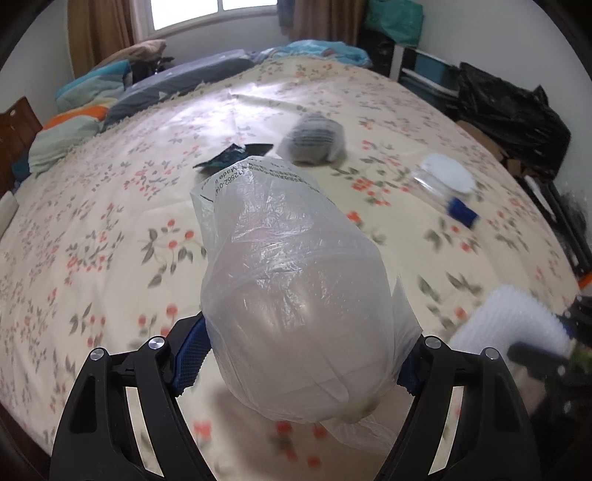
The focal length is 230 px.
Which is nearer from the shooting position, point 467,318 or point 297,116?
point 467,318

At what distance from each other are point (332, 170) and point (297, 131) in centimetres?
6.6

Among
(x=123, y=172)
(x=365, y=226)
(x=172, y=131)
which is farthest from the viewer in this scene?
(x=172, y=131)

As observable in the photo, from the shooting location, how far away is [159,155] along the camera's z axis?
0.350 meters

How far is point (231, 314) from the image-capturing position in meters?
0.067

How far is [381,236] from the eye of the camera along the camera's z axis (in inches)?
8.47

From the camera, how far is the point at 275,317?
0.061m

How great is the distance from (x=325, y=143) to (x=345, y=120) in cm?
14.6

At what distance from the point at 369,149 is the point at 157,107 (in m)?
0.706

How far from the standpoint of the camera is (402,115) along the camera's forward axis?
407 millimetres

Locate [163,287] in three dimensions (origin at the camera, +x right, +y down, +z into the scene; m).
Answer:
(-0.125, 0.045, 0.191)

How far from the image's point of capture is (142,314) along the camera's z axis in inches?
6.82

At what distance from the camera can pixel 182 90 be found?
1.945 ft

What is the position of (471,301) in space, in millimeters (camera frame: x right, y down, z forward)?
(171, 58, 164)

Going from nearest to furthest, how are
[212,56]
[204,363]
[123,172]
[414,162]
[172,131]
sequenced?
[204,363] → [414,162] → [123,172] → [172,131] → [212,56]

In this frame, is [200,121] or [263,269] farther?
[200,121]

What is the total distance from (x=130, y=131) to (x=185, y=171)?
16.41 inches

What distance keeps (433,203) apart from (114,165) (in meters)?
0.589

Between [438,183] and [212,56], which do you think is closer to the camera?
[438,183]

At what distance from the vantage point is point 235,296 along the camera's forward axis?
67 millimetres

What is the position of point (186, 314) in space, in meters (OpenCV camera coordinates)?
(-0.093, 0.064, 0.175)

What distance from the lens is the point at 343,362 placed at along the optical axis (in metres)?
0.060

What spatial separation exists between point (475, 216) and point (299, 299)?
261mm
